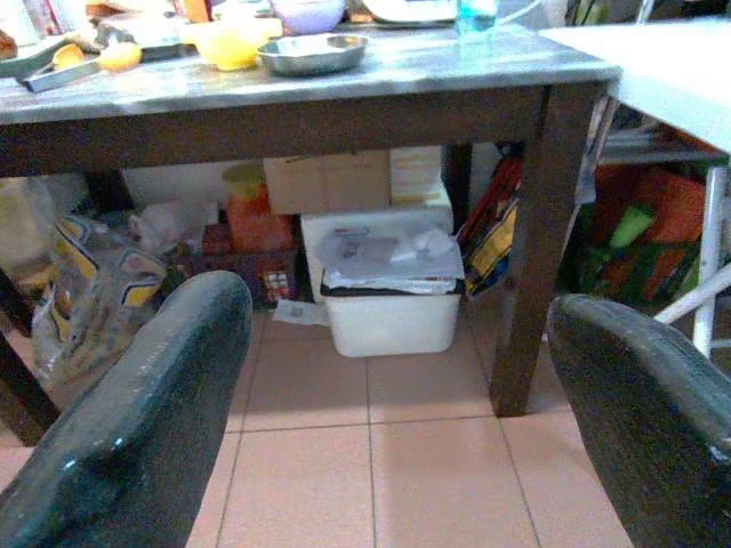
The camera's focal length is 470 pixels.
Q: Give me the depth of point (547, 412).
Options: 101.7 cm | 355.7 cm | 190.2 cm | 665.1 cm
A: 101.7 cm
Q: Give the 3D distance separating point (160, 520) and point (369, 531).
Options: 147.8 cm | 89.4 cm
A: 89.4 cm
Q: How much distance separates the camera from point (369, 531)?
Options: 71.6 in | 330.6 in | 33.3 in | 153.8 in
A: 33.3 in
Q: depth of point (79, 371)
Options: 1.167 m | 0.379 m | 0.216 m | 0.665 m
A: 1.167 m
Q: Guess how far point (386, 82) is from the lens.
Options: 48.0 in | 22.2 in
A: 22.2 in
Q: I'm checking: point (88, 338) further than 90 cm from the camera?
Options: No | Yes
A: Yes
